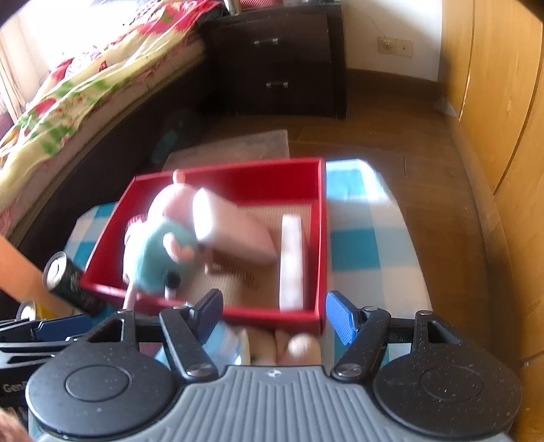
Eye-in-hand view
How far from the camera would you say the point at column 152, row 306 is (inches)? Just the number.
8.4
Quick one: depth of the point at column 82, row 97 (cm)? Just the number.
44.6
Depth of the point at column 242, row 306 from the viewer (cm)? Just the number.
26.0
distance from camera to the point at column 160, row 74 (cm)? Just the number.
63.2
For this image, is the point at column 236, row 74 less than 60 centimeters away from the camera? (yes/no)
No
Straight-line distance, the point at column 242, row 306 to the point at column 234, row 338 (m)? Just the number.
0.082
